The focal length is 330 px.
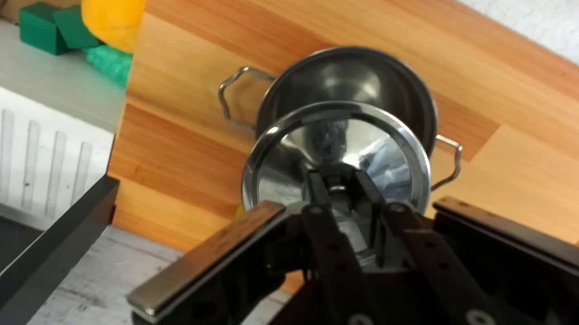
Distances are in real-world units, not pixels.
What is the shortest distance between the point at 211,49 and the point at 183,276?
0.15m

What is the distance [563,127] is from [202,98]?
230 millimetres

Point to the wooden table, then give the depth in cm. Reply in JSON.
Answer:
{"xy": [185, 154], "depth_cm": 23.9}

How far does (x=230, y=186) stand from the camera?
0.25 meters

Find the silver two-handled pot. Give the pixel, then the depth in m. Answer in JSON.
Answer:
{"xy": [353, 74], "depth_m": 0.184}

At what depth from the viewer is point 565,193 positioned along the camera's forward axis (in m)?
0.23

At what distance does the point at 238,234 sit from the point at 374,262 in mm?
59

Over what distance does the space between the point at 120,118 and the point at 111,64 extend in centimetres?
8.5

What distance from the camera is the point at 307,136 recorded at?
17.2cm

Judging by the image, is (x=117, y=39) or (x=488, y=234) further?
(x=117, y=39)

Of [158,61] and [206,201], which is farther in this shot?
[206,201]

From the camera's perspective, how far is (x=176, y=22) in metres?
0.20

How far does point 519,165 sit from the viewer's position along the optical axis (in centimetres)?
22.2

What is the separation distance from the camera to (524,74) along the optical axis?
0.641 ft

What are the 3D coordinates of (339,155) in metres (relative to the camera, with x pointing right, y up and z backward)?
(0.026, 0.004, -0.174)

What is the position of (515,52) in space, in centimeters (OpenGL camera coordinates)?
(13.0, 6.4, -19.0)

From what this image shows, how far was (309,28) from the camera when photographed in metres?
0.19

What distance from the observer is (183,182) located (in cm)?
25.1

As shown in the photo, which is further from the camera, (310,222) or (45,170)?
(45,170)
